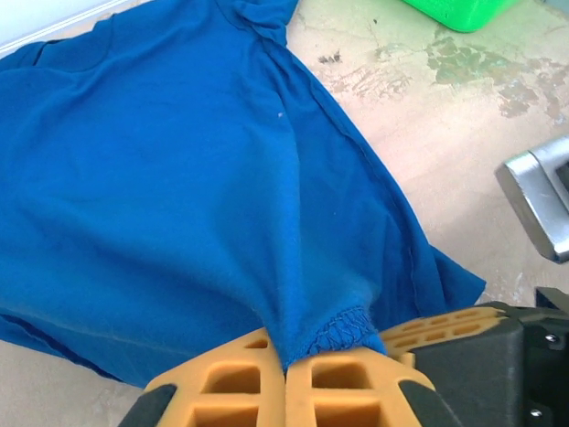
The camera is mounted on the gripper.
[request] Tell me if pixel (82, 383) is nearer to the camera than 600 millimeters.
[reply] Yes.
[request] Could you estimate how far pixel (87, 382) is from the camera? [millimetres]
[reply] 284 millimeters.
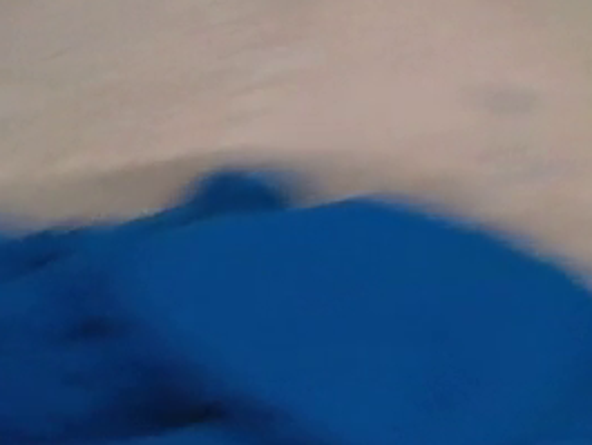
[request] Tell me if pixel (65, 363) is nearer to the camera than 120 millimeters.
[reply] No.
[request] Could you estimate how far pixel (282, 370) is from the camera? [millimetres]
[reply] 298 millimeters.
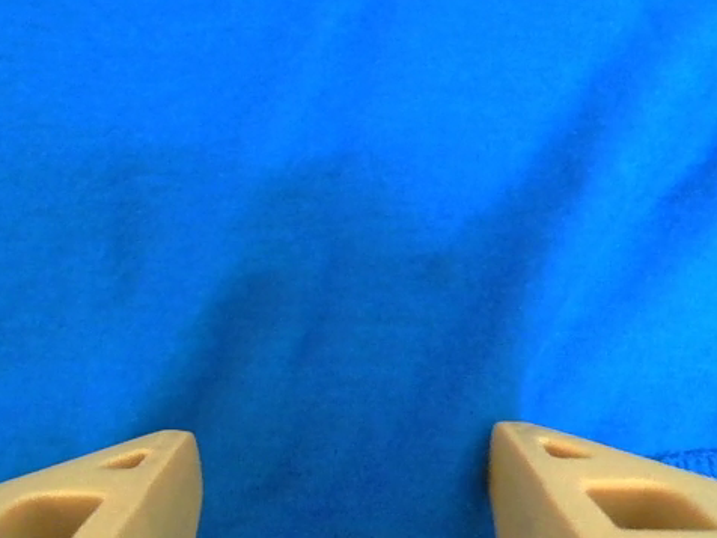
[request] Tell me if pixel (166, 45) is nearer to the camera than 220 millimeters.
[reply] Yes.
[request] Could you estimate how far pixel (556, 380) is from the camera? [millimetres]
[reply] 107 millimeters.
